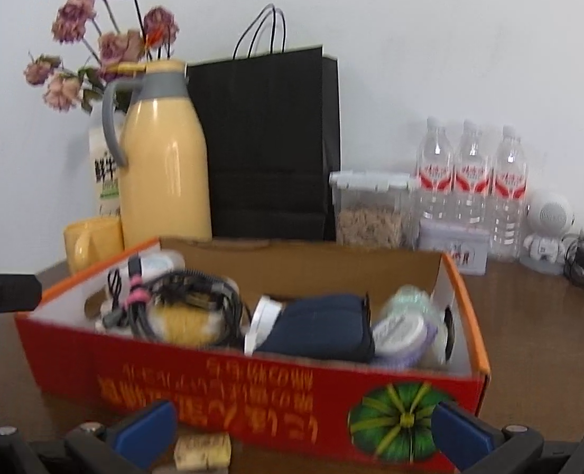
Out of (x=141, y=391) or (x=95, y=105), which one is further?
(x=95, y=105)

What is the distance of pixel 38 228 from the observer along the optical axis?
99.7 cm

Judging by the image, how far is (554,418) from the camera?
219mm

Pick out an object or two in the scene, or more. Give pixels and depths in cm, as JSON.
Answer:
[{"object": "red box", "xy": [252, 394], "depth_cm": 20.0}, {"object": "cork", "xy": [203, 451], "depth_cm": 19.2}]

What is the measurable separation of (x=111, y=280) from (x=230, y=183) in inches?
14.59

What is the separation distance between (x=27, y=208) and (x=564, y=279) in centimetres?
132.8

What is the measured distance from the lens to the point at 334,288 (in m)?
0.417

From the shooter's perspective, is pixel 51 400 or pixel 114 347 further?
pixel 51 400

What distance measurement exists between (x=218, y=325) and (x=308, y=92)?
409mm

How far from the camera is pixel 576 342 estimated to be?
0.324 metres

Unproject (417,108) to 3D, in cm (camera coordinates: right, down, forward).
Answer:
(21.0, -22.8, 63.2)

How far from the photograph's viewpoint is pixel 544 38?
52.2 cm

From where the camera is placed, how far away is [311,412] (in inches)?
7.61

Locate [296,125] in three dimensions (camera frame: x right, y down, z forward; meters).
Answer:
(0.006, -0.173, 0.590)

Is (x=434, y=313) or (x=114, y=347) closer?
(x=114, y=347)

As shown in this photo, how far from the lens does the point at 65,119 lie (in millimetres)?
876

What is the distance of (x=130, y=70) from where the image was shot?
1.649ft

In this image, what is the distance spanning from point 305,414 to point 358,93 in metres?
0.592
